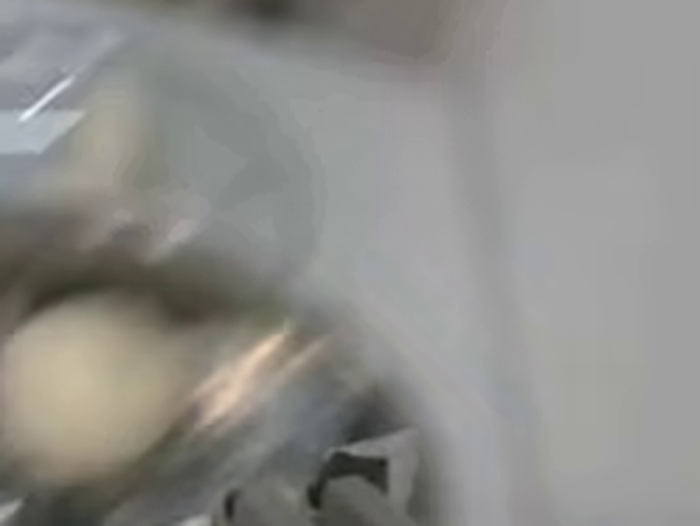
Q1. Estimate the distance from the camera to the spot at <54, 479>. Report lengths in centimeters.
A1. 42.4

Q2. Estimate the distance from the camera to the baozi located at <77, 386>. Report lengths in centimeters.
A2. 42.1

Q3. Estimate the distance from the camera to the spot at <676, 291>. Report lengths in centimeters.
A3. 54.3

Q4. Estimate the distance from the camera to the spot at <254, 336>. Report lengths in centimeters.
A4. 45.0

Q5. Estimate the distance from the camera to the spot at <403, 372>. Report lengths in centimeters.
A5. 71.4

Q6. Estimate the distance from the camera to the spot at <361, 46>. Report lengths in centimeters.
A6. 110.0

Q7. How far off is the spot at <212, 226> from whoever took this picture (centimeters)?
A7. 74.0

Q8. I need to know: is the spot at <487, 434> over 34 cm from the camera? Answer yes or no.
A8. yes

